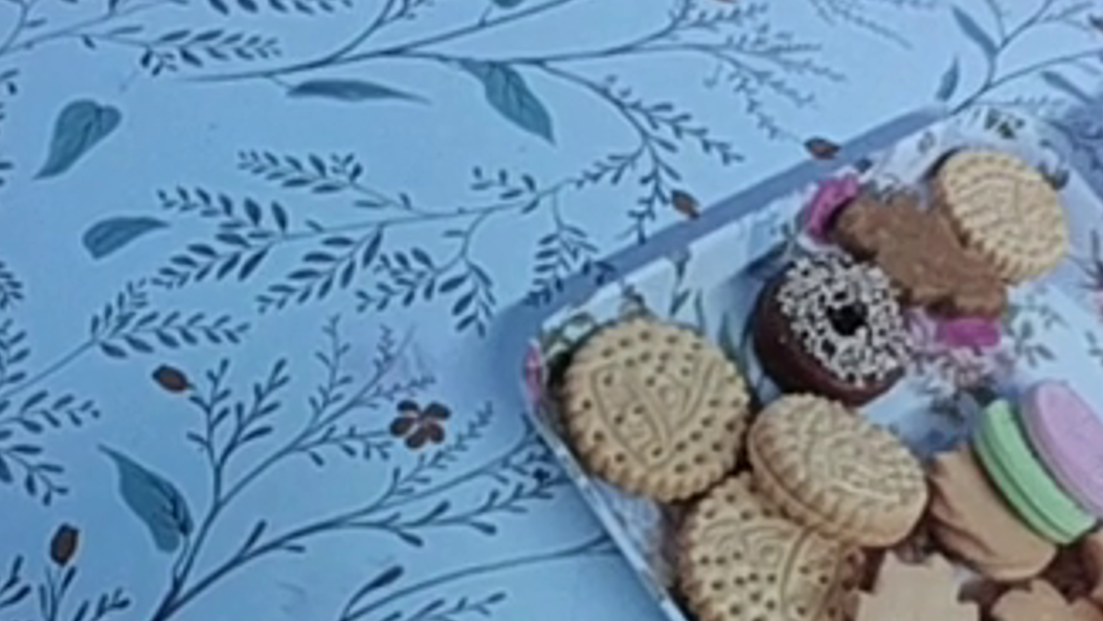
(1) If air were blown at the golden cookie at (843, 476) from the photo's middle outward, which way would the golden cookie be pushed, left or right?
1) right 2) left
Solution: 1
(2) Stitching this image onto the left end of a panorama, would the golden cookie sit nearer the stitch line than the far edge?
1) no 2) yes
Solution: 2
